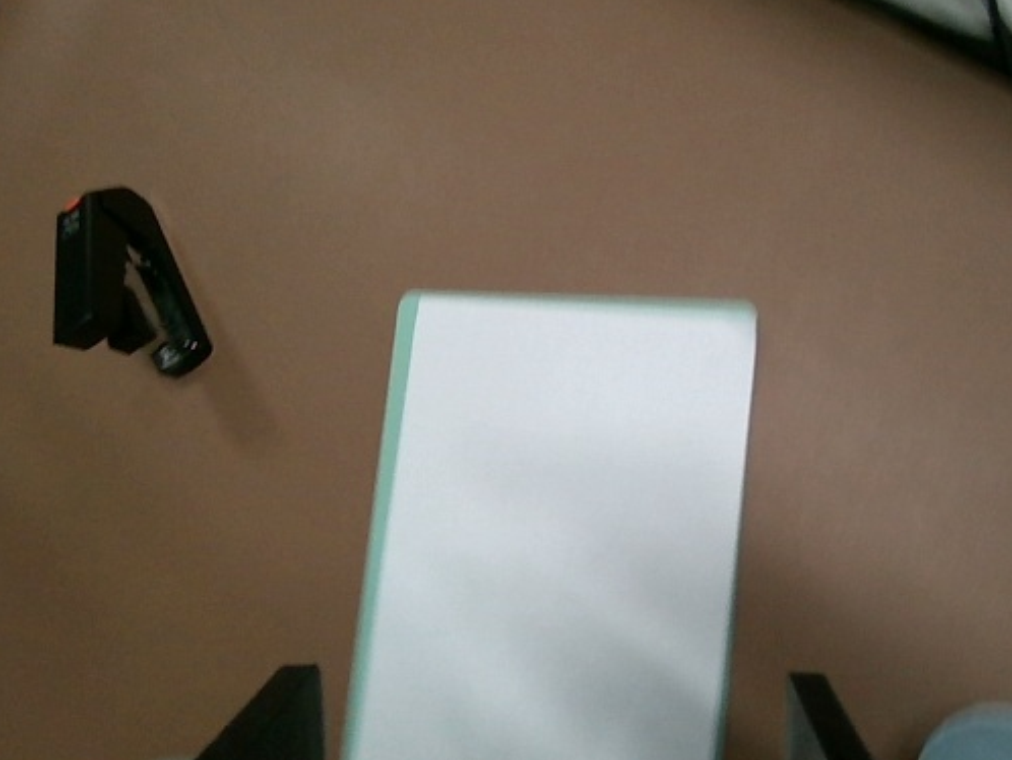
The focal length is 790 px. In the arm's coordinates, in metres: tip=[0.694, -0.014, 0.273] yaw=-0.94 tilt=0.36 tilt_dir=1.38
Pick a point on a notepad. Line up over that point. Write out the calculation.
Notepad: pixel (541, 653)
Spot straight below the gripper: (712, 582)
Offset right in the image: about -0.097 m
Offset up in the image: about -0.040 m
Image right, in the arm's axes = (cos(yaw), sin(yaw)) = (cos(-0.94), sin(-0.94)) = (0.590, -0.808)
Image up, in the arm's axes = (-sin(yaw), cos(yaw)) = (0.808, 0.590)
Move = offset right * image right + offset up * image up = -0.097 * (0.590, -0.808) + (-0.040) * (0.808, 0.590) = (-0.090, 0.055) m
Goal = tip + move = (0.694, -0.014) + (-0.090, 0.055) = (0.604, 0.041) m
Distance to move = sqrt((-0.090)^2 + 0.055^2) = 0.105 m
Lined up before the move (within 0.02 m)? 0.105 >= 0.02, so no
